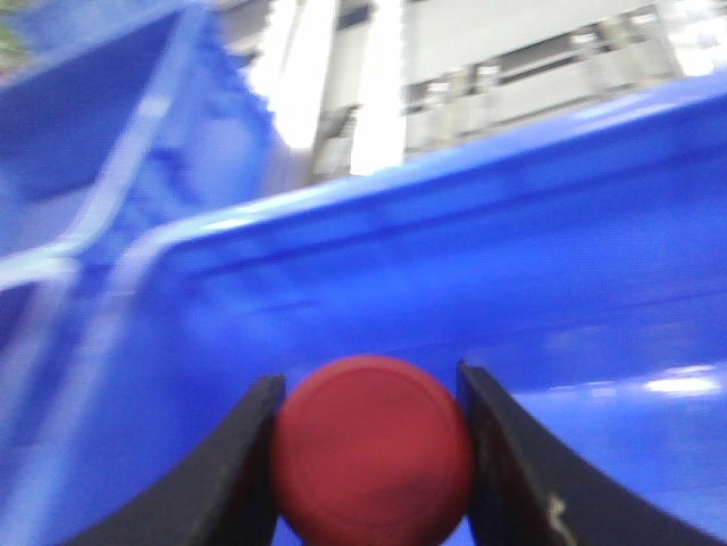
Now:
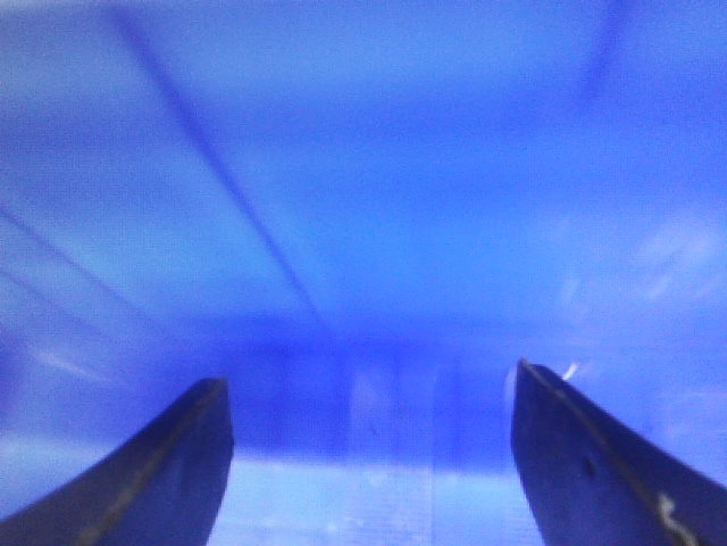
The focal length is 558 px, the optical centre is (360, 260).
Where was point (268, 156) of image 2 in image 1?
[403, 238]
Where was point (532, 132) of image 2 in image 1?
[501, 210]
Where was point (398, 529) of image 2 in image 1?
hidden
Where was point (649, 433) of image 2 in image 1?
[639, 357]
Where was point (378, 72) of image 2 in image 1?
[438, 201]
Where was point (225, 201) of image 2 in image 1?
[388, 261]
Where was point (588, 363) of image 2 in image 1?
[599, 325]
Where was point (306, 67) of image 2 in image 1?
[413, 204]
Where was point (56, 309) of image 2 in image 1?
[305, 340]
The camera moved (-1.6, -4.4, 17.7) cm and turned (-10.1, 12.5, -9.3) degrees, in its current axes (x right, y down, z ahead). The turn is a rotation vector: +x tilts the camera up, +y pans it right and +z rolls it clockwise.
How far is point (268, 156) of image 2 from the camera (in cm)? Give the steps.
Match in image 1: (403, 238)
Lens distortion: small
Corrected for the turn = (403, 238) rotated by (10.1, -12.5, 9.3) degrees = (292, 135)
Parallax in x = 292 - 268 = 24 px
Pixels from centre = 292 - 360 = -68 px
Depth = (focal length · move right - pixels from centre · move ahead) / parallax = (558 · (-1.6) - (-68) · 17.7) / 24 = (-892.8 - (-1203.6)) / 24 = 310.8 / 24 = 13.0 cm
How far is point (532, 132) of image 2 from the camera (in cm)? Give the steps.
Match in image 1: (501, 210)
Lens distortion: small
Corrected for the turn = (501, 210) rotated by (10.1, -12.5, 9.3) degrees = (393, 125)
Parallax in x = 393 - 532 = -139 px
Pixels from centre = 393 - 360 = 33 px
Depth = (focal length · move right - pixels from centre · move ahead) / parallax = (558 · (-1.6) - 33 · 17.7) / (-139) = (-892.8 - 584.1) / (-139) = -1476.9 / (-139) = 10.6 cm
